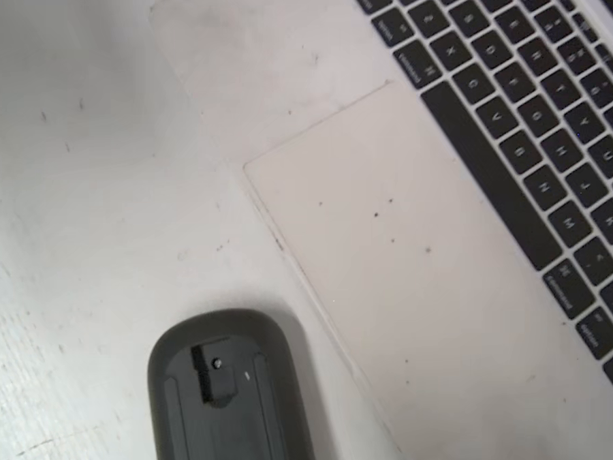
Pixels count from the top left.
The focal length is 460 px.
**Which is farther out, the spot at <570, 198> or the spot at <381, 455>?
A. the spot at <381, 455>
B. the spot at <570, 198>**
B. the spot at <570, 198>

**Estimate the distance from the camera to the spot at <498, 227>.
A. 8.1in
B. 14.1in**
A. 8.1in

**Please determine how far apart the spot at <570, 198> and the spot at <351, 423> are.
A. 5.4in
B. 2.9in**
A. 5.4in

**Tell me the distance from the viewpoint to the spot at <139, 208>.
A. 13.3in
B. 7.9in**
B. 7.9in

